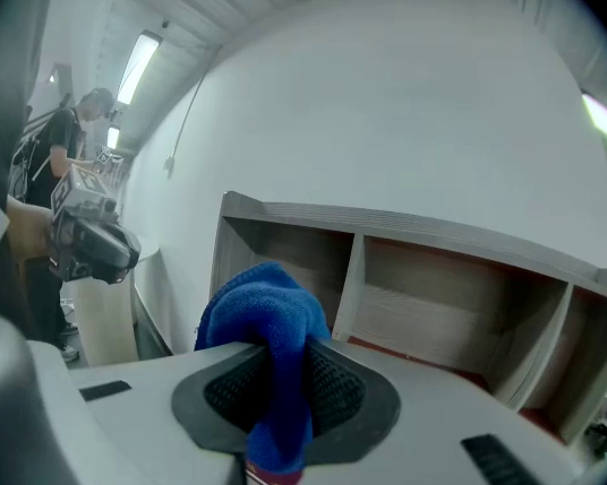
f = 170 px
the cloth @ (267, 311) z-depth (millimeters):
94
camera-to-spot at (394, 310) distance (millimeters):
295
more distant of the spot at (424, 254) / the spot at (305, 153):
spot at (305, 153)
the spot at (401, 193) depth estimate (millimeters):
320
